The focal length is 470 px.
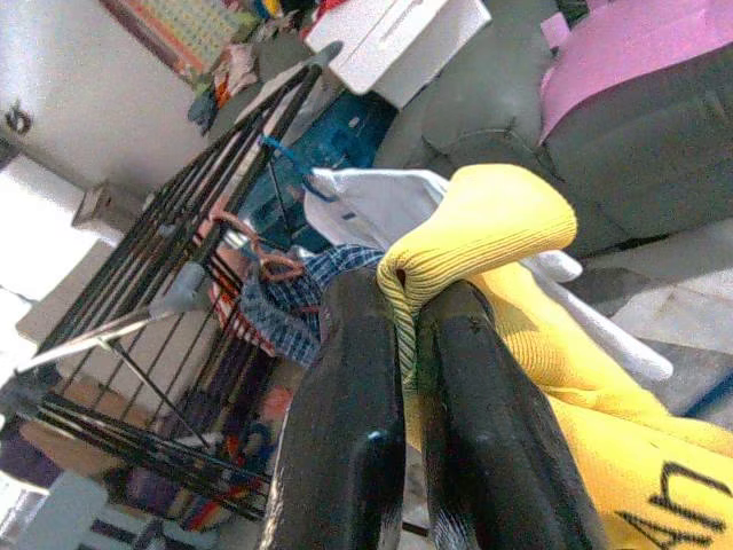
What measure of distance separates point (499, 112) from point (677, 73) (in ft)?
0.908

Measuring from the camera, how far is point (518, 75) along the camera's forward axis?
2.957ft

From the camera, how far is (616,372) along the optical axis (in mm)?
120

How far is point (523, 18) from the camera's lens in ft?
3.286

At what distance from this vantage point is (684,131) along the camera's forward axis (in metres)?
0.740

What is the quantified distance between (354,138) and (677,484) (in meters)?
1.123

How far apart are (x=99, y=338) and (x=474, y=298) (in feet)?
1.973

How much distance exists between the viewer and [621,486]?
0.296 ft

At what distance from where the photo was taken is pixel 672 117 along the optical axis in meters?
0.729

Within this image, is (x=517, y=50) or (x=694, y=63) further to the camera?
(x=517, y=50)

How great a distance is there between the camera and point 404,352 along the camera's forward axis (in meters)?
0.084

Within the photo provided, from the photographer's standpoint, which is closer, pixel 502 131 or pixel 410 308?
pixel 410 308

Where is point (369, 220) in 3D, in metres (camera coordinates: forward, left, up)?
(0.628, 0.001, 0.073)

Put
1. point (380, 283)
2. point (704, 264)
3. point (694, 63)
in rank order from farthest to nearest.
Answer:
1. point (704, 264)
2. point (694, 63)
3. point (380, 283)

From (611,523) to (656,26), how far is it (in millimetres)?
907

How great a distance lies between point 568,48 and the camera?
95.1cm

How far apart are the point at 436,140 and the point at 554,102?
23.1 cm

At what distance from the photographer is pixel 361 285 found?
0.270ft

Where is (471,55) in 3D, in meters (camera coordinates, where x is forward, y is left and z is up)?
(0.994, -0.218, 0.473)

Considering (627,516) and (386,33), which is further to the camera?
(386,33)

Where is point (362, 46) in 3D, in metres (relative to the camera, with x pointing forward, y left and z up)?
(1.018, 0.017, 0.504)

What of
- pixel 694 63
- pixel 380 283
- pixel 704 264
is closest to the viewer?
pixel 380 283

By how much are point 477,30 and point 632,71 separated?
1.415 feet
